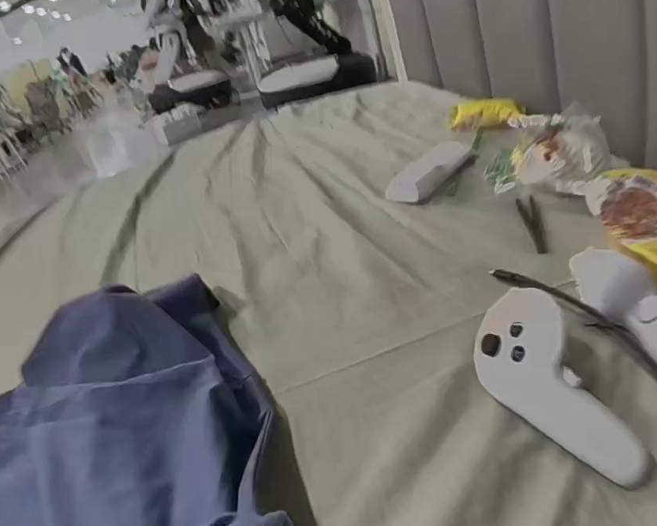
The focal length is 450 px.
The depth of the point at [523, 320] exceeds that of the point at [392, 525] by 0.064 m.
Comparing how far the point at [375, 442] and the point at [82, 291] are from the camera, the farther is the point at [82, 291].
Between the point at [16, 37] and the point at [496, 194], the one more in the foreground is the point at [496, 194].
